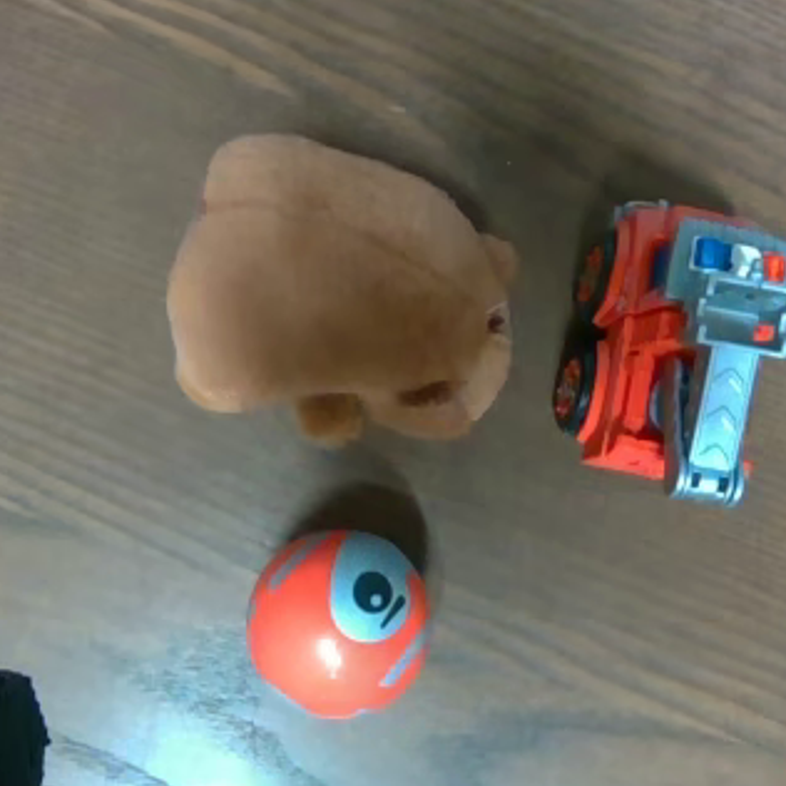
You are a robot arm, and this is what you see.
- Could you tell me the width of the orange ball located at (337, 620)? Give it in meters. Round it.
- about 0.06 m
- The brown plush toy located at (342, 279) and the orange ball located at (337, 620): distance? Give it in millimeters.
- about 97 mm
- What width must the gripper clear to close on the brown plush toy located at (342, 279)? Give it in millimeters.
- about 101 mm
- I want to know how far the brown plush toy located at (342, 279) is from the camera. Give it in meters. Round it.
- about 0.21 m
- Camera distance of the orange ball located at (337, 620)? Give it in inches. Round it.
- about 9 in
